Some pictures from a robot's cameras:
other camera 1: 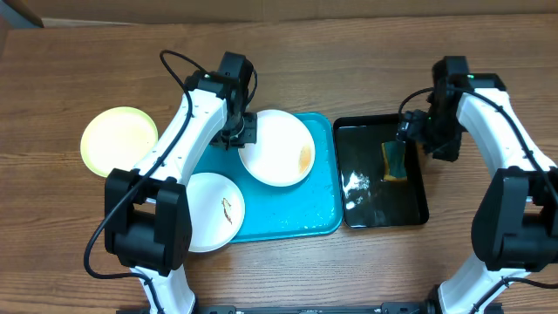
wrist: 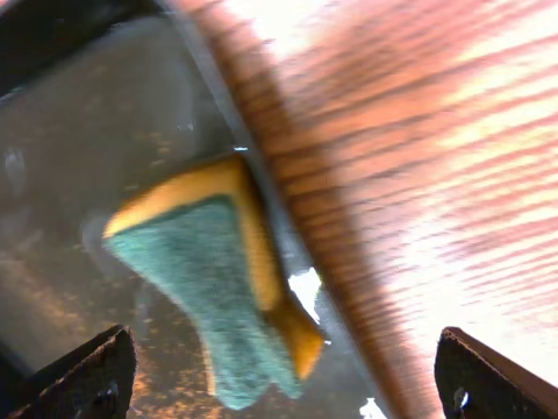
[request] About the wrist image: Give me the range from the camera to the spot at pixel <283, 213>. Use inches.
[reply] 5.9 inches
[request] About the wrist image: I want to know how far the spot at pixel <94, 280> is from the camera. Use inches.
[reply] 6.8 inches
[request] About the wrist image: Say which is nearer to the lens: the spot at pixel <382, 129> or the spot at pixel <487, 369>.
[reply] the spot at pixel <487, 369>
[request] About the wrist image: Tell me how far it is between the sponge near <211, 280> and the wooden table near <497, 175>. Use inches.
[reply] 4.3 inches
